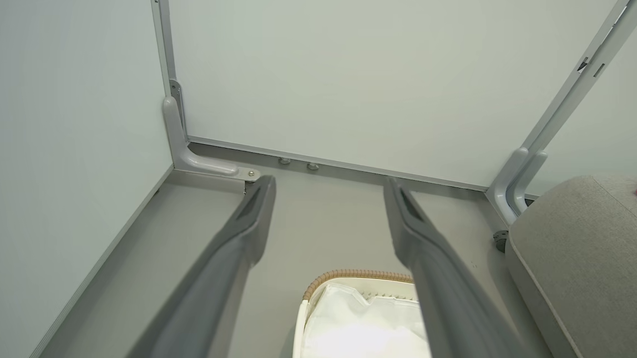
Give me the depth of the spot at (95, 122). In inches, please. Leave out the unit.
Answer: 16.4
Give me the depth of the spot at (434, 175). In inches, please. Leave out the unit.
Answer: 34.9
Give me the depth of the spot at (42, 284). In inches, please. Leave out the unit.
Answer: 13.5
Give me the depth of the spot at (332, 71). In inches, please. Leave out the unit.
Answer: 27.8
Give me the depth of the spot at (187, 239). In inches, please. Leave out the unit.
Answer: 25.9
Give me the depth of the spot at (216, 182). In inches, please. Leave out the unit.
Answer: 32.7
